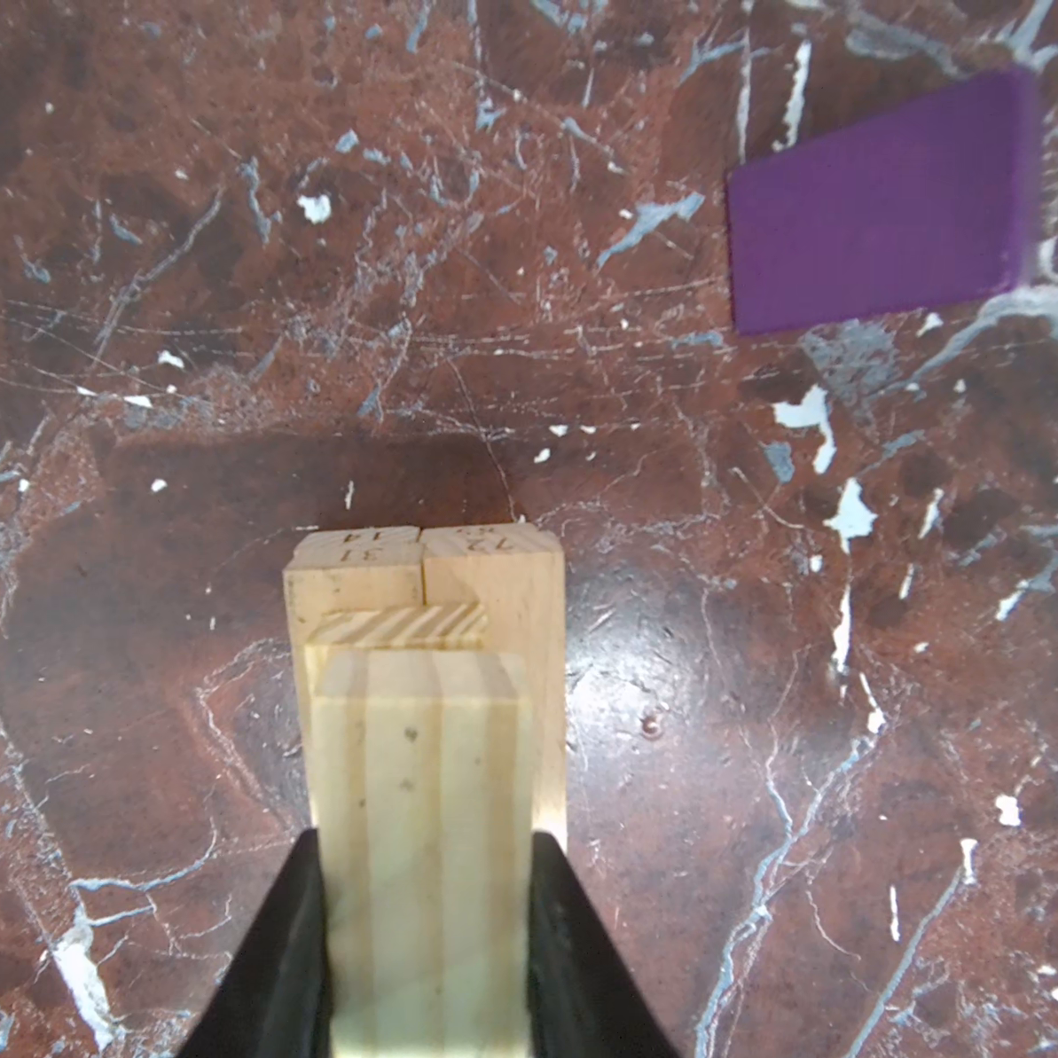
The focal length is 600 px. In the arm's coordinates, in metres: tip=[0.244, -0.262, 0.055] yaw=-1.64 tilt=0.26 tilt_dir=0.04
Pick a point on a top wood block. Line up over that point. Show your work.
Top wood block: pixel (422, 756)
Spot straight below the gripper: (435, 876)
Offset right in the picture ≈ -0.002 m
Offset up in the picture ≈ 0.026 m
Picture right, in the arm's axes = (cos(yaw), sin(yaw)) = (cos(-1.64), sin(-1.64)) = (-0.069, -0.998)
Picture up, in the arm's axes = (-sin(yaw), cos(yaw)) = (0.998, -0.069)
Move = offset right × picture right + offset up × picture up = -0.002 × (-0.069, -0.998) + 0.026 × (0.998, -0.069) = (0.026, 0.000) m
Target = tip + move = (0.244, -0.262) + (0.026, 0.000) = (0.270, -0.262) m
Length of the move = √(0.026² + 0.000²) = 0.026 m
Lined up before moving (within 0.02 m)? 0.026 ≥ 0.02, so no
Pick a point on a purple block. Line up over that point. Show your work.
Purple block: pixel (874, 212)
Spot straight below the gripper: (435, 876)
Offset right in the picture ≈ 0.073 m
Offset up in the picture ≈ 0.097 m
Picture right, in the arm's axes = (cos(yaw), sin(yaw)) = (cos(-1.64), sin(-1.64)) = (-0.069, -0.998)
Picture up, in the arm's axes = (-sin(yaw), cos(yaw)) = (0.998, -0.069)
Move = offset right × picture right + offset up × picture up = 0.073 × (-0.069, -0.998) + 0.097 × (0.998, -0.069) = (0.092, -0.080) m
Target = tip + move = (0.244, -0.262) + (0.092, -0.080) = (0.336, -0.342) m
Length of the move = √(0.092² + (-0.080)²) = 0.122 m
Lined up before moving (within 0.02 m)? 0.122 ≥ 0.02, so no
